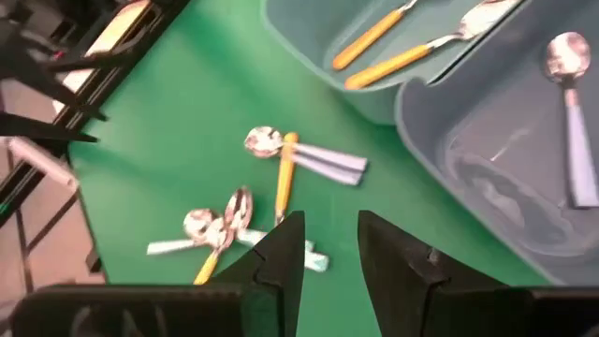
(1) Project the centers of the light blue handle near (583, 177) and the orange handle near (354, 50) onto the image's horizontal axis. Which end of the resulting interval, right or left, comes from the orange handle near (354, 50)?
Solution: Left.
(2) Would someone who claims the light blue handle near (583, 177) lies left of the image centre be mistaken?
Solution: Yes.
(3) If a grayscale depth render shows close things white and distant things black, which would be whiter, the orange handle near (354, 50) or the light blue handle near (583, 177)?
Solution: The light blue handle.
